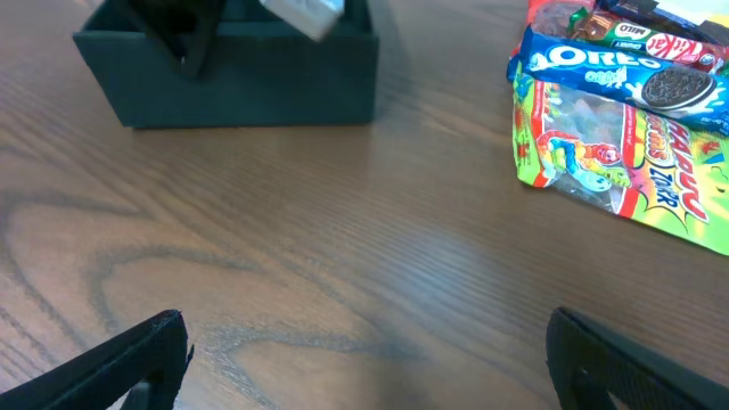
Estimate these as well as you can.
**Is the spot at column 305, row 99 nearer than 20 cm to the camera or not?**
No.

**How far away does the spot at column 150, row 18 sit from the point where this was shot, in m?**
0.224

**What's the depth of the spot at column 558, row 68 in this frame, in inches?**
12.7

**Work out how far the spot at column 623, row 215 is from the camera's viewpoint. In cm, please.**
25.3

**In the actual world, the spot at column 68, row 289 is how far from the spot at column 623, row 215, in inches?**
14.1

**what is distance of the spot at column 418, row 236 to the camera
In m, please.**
0.247

